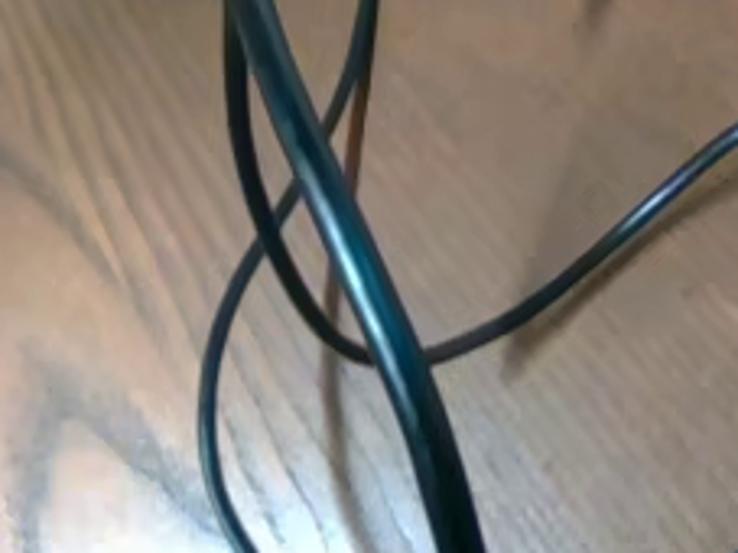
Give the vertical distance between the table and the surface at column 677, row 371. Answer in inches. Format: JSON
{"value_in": 0.0}

